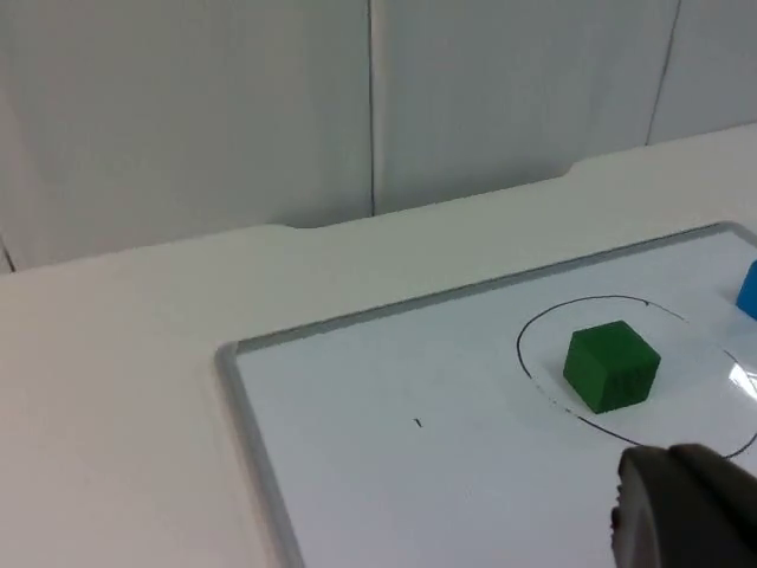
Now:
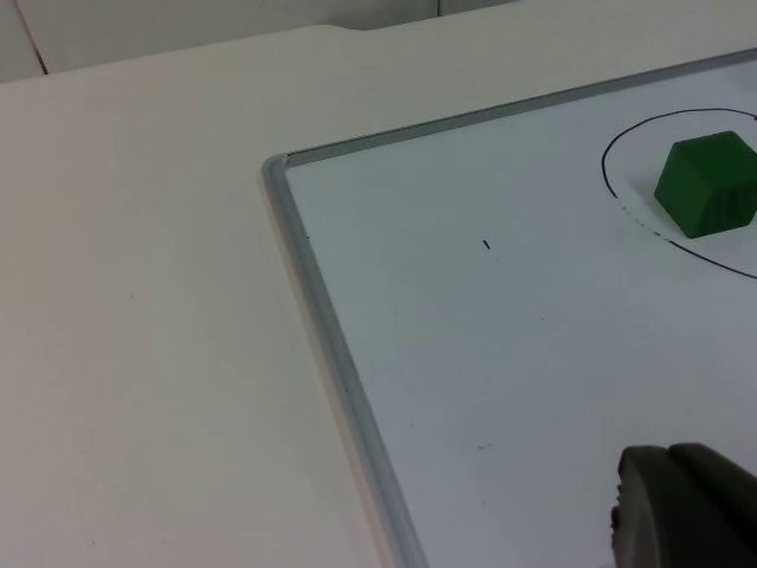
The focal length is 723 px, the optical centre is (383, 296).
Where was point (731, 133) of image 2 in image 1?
[621, 322]
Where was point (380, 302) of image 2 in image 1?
[323, 480]
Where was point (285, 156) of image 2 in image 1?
[236, 344]
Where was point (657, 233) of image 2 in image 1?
[567, 410]
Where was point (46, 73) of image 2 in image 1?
[12, 271]
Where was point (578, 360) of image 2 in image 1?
[504, 531]
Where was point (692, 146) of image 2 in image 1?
[588, 334]
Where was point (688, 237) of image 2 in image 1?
[595, 412]
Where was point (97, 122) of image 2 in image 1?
[61, 315]
